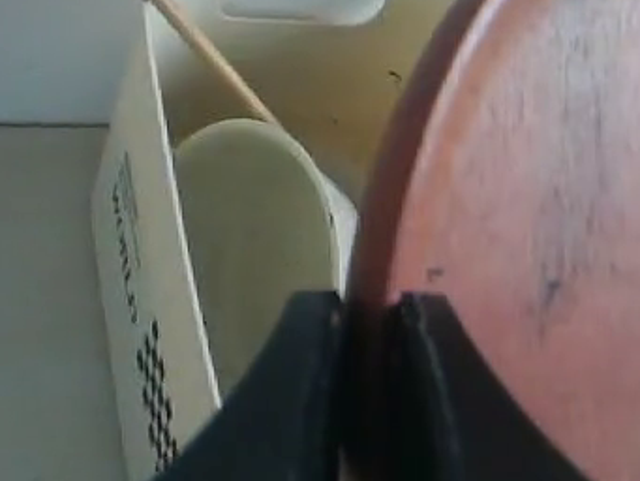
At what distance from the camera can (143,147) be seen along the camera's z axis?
29.5cm

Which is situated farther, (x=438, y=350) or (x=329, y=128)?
(x=329, y=128)

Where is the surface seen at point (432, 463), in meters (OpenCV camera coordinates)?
(0.010, 0.019, 0.081)

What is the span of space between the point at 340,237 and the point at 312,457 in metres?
0.26

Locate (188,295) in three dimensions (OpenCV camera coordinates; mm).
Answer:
(-35, 14, 255)

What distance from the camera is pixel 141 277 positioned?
0.30m

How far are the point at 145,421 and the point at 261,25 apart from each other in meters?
0.17

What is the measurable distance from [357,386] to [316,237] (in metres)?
0.24

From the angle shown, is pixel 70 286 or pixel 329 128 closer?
pixel 70 286

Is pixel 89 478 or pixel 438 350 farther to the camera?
pixel 89 478

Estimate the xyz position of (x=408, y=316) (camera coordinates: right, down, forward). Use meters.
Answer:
(0.010, 0.009, 0.108)

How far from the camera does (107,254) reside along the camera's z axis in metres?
0.35

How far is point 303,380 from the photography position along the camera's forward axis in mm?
92

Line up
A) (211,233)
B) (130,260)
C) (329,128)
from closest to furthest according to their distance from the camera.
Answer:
(130,260) < (211,233) < (329,128)

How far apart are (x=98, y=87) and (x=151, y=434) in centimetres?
16.4

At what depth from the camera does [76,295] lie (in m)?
0.40

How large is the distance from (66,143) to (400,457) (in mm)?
377

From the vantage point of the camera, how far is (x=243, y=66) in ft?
1.37

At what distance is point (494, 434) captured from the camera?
0.09 metres

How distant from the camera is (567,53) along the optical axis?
0.496 feet

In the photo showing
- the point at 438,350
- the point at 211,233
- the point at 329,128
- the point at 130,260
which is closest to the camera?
the point at 438,350

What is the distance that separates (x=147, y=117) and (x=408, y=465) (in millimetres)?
226

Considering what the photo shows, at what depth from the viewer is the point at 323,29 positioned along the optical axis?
408mm
